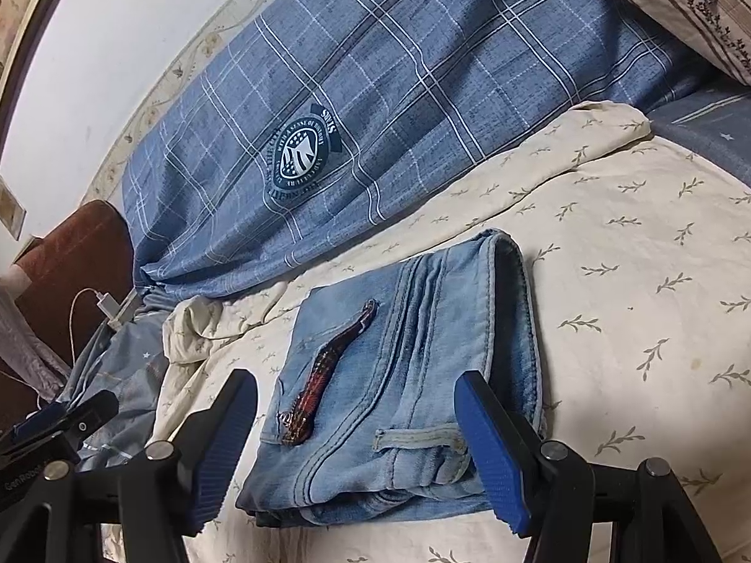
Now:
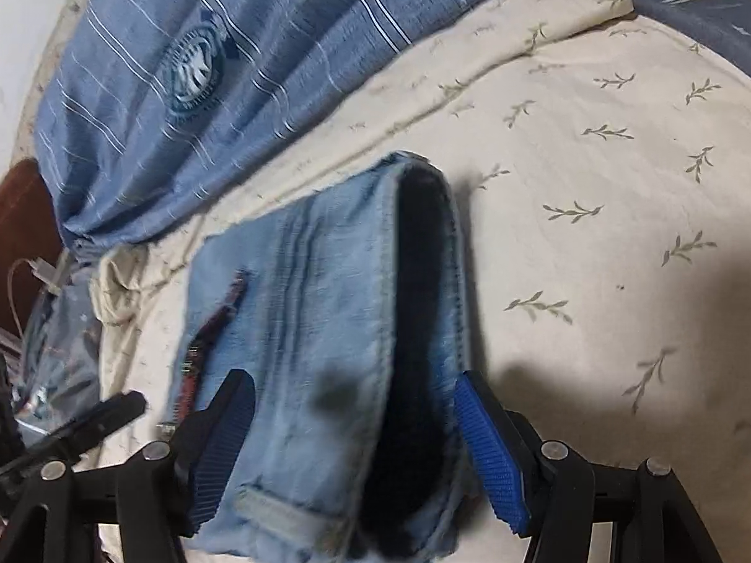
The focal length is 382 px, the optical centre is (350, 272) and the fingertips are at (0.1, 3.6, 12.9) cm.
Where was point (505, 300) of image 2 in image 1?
[558, 322]
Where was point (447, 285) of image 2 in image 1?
[522, 313]
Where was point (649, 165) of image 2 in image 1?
[650, 240]
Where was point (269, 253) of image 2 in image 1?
[396, 288]
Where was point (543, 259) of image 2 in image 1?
[581, 298]
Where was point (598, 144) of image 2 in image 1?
[618, 229]
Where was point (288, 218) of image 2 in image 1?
[412, 266]
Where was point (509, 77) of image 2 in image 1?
[559, 186]
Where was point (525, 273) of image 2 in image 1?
[570, 306]
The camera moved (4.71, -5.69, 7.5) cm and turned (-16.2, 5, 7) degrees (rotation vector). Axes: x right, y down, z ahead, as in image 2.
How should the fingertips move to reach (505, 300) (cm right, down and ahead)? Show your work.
Same point in image 1: (558, 322)
Lens distortion: noticeable, but triangulation still works here
With the camera's turn undone = (558, 322) rotated by (16.2, -5, -7) degrees = (517, 191)
Shift in y = 191 − 300 = -109 px
Pixels from centre = 191 − 272 = -81 px
Depth = (focal length × move down − pixels from centre × move ahead) / shift = (382 × (-5.69) − (-81) × 7.5) / (-109) = (-2173.58 − (-607.5)) / (-109) = -1566.08 / (-109) = 14.4 cm
Right of the camera ≈ 6.2 cm
Down from the camera ≈ 1.1 cm
From the fingertips = (right, down, depth) − fingertips = (6.2, 1.1, 14.4) − (0.1, 3.6, 12.9) = (6.1, -2.5, 1.5) cm
Between the fingers? no
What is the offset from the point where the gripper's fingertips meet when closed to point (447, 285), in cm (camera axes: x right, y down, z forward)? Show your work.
Same point in image 1: (522, 313)
Lens distortion: small
With the camera's turn undone = (522, 313) rotated by (16.2, -5, -7) degrees = (483, 186)
Shift in y = 186 − 285 = -99 px
Pixels from centre = 186 − 272 = -86 px
Depth = (focal length × move down − pixels from centre × move ahead) / shift = (382 × (-5.69) − (-86) × 7.5) / (-99) = (-2173.58 − (-645)) / (-99) = -1528.58 / (-99) = 15.4 cm
Right of the camera = (x − centre x) × depth / focal length = (447 − 350) × 15.4 / 382 = 3.9 cm
Down from the camera = (y − centre y) × depth / focal length = (285 − 272) × 15.4 / 382 = 0.5 cm
From the fingertips = (right, down, depth) − fingertips = (3.9, 0.5, 15.4) − (0.1, 3.6, 12.9) = (3.8, -3.1, 2.5) cm
Between the fingers? no
